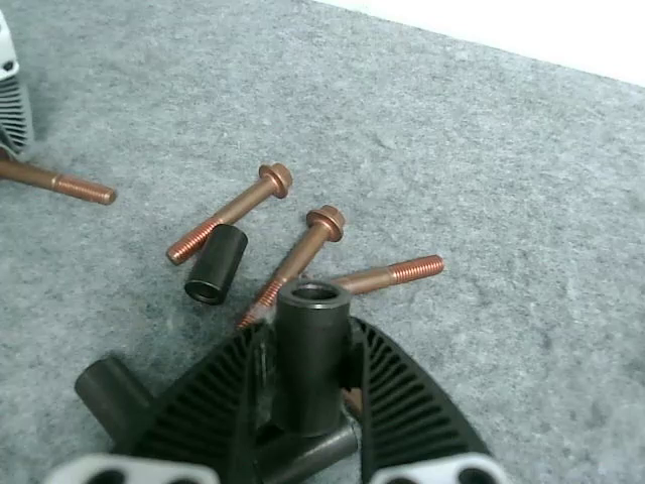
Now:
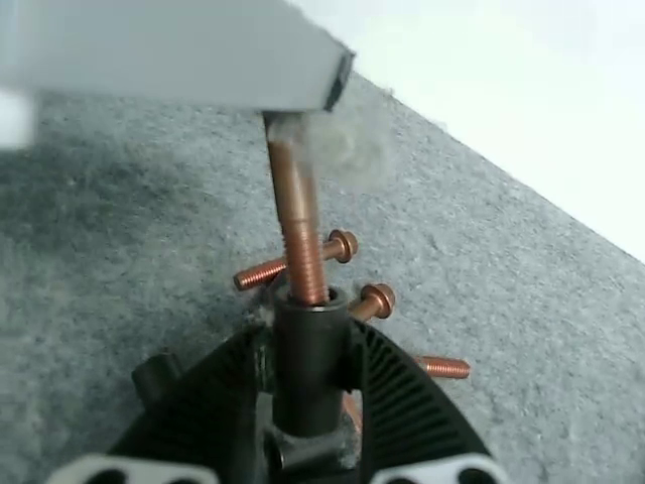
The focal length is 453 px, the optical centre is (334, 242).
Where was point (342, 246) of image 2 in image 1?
[273, 181]
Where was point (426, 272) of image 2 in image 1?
[378, 175]
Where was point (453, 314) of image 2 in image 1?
[415, 209]
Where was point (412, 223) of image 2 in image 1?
[352, 128]
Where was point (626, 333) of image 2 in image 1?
[615, 163]
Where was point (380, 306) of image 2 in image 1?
[329, 229]
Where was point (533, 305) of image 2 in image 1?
[504, 168]
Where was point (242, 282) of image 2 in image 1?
[173, 257]
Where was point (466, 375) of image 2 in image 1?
[441, 269]
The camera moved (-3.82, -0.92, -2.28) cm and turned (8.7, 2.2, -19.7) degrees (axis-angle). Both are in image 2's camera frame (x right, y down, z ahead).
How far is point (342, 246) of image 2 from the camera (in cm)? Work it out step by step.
Match in image 1: (273, 181)
Lens distortion: small
Without the rotation = (273, 181) rotated by (-8.7, -2.2, 19.7) degrees = (269, 229)
Parallax in x = 269 - 342 = -73 px
Pixels from centre = 269 - 334 = -65 px
Depth = (focal length * move right - pixels from centre * move ahead) / parallax = (453 * (-3.82) - (-65) * (-2.28)) / (-73) = (-1730.46 - 148.2) / (-73) = -1878.66 / (-73) = 25.7 cm
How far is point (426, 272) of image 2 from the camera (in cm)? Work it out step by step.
Match in image 1: (378, 175)
Lens distortion: small
Without the rotation = (378, 175) rotated by (-8.7, -2.2, 19.7) degrees = (369, 259)
Parallax in x = 369 - 426 = -57 px
Pixels from centre = 369 - 334 = 35 px
Depth = (focal length * move right - pixels from centre * move ahead) / parallax = (453 * (-3.82) - 35 * (-2.28)) / (-57) = (-1730.46 - (-79.8)) / (-57) = -1650.66 / (-57) = 29.0 cm
